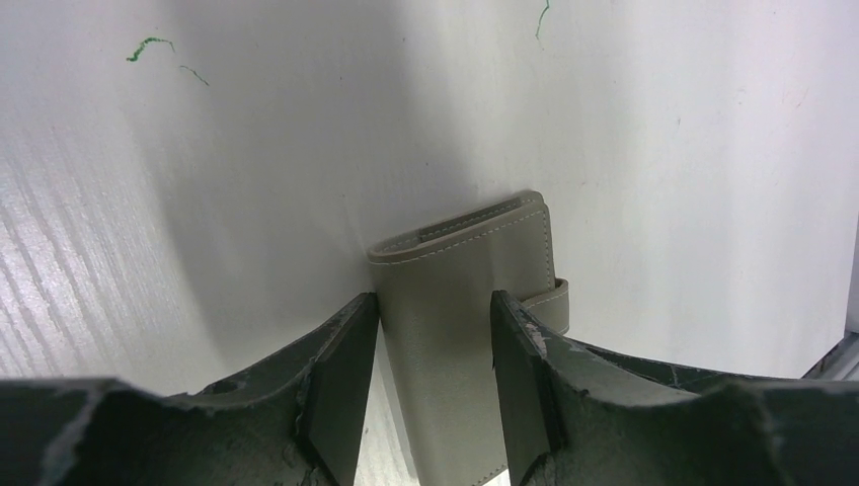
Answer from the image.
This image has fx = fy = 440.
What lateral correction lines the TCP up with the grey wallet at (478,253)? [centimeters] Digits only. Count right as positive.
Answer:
1.6
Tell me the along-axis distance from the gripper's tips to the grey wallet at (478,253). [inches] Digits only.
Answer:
0.5
